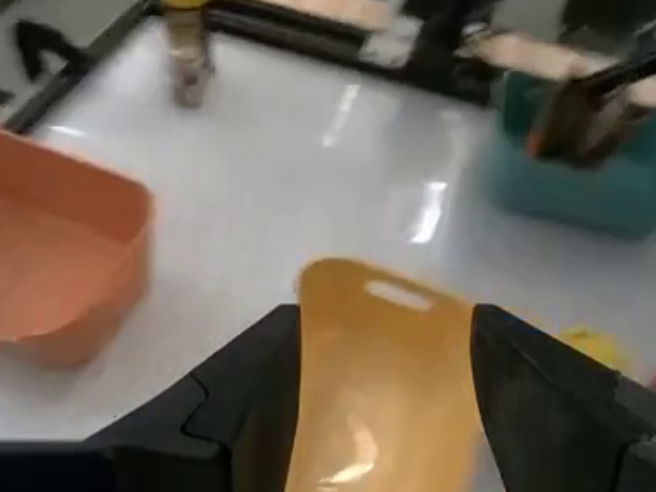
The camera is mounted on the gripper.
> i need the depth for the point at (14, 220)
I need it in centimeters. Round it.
49 centimeters.
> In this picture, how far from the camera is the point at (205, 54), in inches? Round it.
It's 24 inches away.
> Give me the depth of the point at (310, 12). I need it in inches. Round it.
I'd estimate 29 inches.
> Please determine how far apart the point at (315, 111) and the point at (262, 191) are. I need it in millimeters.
About 137 millimeters, straight-line.
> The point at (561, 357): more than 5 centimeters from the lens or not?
yes
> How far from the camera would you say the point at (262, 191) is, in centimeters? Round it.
I'd estimate 55 centimeters.
